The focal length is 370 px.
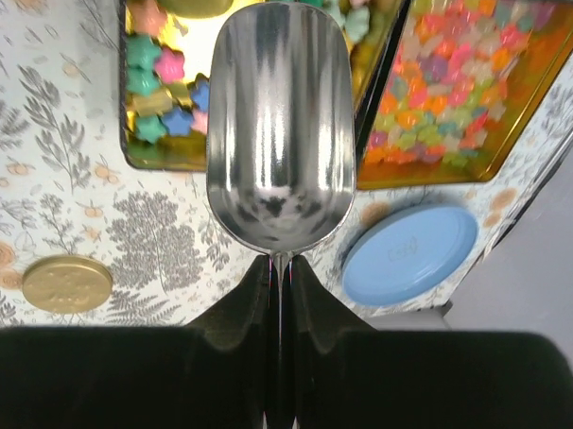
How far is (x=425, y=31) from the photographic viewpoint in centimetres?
30.2

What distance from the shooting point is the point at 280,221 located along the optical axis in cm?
13.2

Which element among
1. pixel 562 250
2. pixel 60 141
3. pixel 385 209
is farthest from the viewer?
pixel 562 250

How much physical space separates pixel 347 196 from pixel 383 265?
0.416 m

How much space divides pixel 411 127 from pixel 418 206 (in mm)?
118

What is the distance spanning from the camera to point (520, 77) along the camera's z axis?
1.129 feet

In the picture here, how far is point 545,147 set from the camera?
1.515 feet

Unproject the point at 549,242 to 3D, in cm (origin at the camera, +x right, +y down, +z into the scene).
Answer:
(37.0, 3.9, 51.7)

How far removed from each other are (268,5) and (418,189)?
0.352 metres

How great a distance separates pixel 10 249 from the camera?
1.141 feet

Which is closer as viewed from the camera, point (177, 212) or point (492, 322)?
point (177, 212)

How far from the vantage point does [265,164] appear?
133 mm

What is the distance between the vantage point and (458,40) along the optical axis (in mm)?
314

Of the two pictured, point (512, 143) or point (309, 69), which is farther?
point (512, 143)

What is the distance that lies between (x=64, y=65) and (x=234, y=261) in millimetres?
264

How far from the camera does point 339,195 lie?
0.442 feet

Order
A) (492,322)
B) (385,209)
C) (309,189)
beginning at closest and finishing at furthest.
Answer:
(309,189) < (385,209) < (492,322)

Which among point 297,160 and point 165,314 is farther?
point 165,314

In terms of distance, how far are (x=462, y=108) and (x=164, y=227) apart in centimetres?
32.2

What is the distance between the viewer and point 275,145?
135 millimetres

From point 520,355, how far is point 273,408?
0.256 ft

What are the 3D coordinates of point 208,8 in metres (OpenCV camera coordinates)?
(-0.054, -0.142, 0.254)

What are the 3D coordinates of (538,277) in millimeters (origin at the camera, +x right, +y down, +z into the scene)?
(368, 92, 538)
